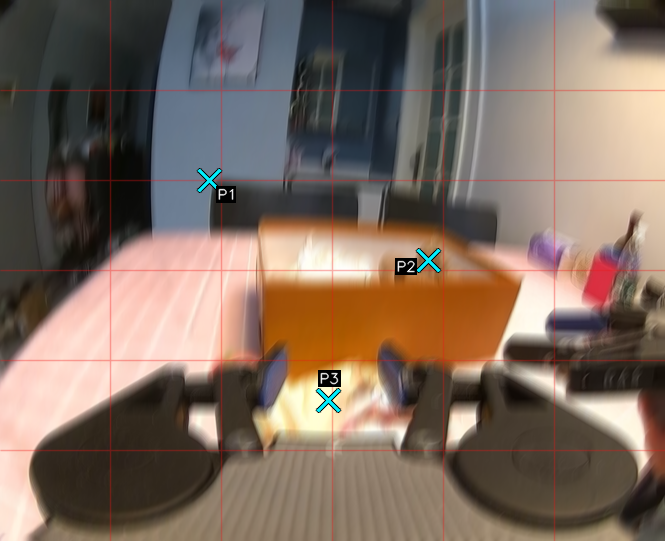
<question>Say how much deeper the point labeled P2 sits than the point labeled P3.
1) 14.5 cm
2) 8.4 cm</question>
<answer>1</answer>
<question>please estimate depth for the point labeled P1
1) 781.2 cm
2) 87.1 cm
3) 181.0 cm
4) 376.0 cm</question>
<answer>3</answer>
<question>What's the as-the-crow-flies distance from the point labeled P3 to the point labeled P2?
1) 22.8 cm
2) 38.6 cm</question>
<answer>1</answer>
